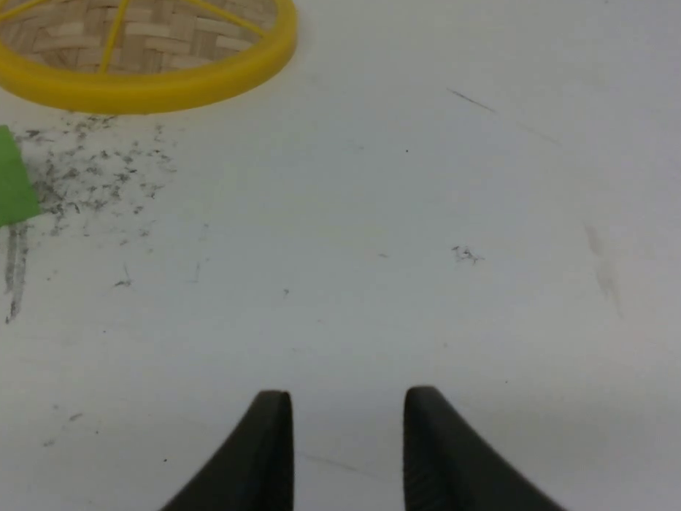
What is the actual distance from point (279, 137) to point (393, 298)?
5.75 inches

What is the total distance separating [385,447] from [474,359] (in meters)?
0.06

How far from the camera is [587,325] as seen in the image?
0.997ft

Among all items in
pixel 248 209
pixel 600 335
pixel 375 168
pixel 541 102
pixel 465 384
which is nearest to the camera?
pixel 465 384

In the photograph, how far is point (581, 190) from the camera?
0.38 metres

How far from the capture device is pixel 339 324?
294 mm

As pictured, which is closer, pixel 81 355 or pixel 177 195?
pixel 81 355

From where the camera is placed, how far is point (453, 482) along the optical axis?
0.08m

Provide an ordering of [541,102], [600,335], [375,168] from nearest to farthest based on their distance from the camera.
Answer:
[600,335]
[375,168]
[541,102]

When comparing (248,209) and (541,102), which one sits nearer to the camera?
(248,209)

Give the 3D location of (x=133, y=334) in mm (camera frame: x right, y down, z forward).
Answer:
(-89, 34, 281)

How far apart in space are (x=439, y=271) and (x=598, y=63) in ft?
0.91

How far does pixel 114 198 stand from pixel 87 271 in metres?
0.06

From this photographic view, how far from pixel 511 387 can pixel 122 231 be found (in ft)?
0.66

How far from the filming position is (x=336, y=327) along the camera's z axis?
29.2 centimetres

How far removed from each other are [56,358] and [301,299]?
0.350 feet

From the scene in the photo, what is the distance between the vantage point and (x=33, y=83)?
0.41m

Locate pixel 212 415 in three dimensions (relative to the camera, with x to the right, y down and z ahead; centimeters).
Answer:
(-4.9, 6.2, 25.4)

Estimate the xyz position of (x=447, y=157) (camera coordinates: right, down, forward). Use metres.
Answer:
(0.064, -0.059, 0.399)

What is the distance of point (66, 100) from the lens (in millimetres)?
406

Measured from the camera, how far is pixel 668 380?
0.930 ft

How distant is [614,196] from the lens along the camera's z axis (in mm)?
380

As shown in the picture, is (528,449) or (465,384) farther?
(465,384)
